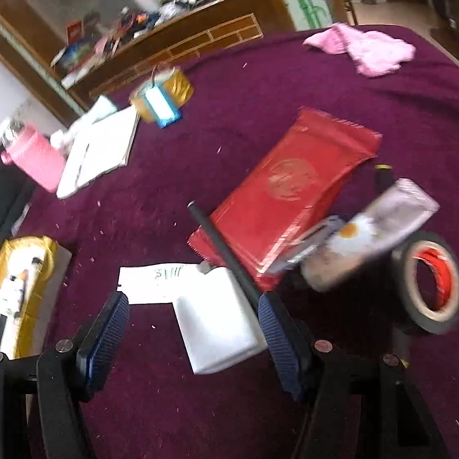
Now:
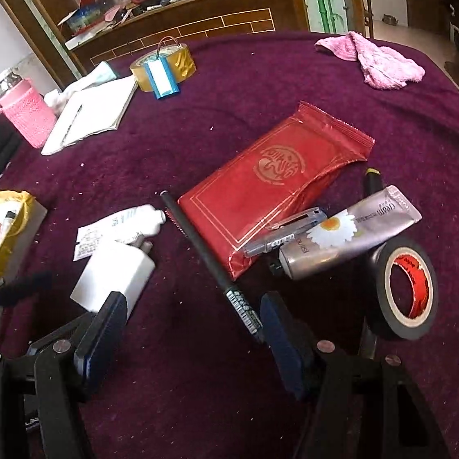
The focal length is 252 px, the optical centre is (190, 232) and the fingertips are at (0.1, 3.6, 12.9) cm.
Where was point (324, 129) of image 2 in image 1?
[329, 133]
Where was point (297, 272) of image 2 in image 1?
[322, 284]
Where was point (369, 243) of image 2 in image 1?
[389, 243]
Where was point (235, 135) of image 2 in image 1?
[242, 153]
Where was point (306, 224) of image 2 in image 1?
[325, 235]
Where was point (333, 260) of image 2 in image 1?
[355, 266]
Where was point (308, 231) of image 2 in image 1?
[327, 241]
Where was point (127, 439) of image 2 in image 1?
out of view
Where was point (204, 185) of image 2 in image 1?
[221, 211]
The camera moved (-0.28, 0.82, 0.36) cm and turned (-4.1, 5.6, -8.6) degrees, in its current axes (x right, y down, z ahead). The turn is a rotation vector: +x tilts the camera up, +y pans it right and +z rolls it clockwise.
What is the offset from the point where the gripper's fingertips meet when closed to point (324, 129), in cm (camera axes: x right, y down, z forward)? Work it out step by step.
Match in image 1: (329, 133)
Lens distortion: too large to triangulate
Depth by eye ≈ 18.6 cm
Right of the camera ≈ 11.8 cm
Down from the camera ≈ -9.0 cm
From the fingertips = (right, down, depth) - fingertips = (11.8, -9.0, 18.6) - (0.1, 3.6, 12.9) = (11.7, -12.6, 5.7) cm
Between the fingers? no
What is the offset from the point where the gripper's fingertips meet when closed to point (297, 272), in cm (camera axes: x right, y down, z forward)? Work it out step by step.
Match in image 1: (322, 284)
Lens distortion: too large to triangulate
Depth by eye ≈ 13.9 cm
Right of the camera ≈ 6.3 cm
Down from the camera ≈ 2.4 cm
From the fingertips = (right, down, depth) - fingertips = (6.3, 2.4, 13.9) - (0.1, 3.6, 12.9) = (6.2, -1.2, 1.0) cm
Between the fingers? no
